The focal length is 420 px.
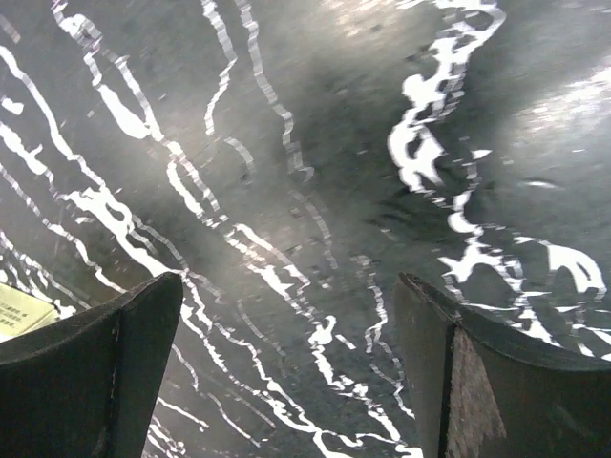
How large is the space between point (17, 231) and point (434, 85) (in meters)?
0.244

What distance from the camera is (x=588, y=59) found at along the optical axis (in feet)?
0.405

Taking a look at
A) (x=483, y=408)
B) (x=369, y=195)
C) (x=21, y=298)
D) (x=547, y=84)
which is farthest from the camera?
(x=21, y=298)

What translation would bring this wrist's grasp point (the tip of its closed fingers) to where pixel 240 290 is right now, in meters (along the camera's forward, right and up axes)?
(0.064, -0.026, -0.013)

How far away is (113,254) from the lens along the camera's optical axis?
0.228 meters

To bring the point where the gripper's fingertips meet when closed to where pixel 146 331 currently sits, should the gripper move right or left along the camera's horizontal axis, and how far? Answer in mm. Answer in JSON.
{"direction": "left", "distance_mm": 37}

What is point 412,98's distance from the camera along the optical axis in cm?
14.4

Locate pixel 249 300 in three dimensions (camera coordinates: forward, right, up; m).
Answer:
(0.214, -0.029, -0.037)

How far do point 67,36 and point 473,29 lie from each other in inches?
6.24

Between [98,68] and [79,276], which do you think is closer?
[98,68]

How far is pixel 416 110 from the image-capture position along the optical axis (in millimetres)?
145

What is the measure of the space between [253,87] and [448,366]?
0.392 feet

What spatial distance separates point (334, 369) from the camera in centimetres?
22.1

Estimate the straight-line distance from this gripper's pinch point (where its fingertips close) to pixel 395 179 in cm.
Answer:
5.8

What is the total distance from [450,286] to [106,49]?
0.570ft

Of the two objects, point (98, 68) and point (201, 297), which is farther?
point (201, 297)

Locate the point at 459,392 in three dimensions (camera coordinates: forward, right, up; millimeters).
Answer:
(88, 33, -35)

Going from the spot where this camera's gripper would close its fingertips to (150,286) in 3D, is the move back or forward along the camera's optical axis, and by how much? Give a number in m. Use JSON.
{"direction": "back", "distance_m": 0.024}

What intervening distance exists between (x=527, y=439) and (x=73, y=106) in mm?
208

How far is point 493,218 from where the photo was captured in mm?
156

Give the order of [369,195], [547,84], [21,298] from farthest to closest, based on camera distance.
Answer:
[21,298] > [369,195] > [547,84]

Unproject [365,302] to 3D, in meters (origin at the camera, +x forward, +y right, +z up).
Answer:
(0.193, 0.028, -0.035)

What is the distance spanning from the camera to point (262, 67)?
15.4cm

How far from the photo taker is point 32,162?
0.213 meters

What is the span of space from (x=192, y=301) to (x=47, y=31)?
5.63 inches

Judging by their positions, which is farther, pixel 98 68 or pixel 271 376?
pixel 271 376

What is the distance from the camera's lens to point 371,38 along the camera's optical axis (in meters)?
0.138
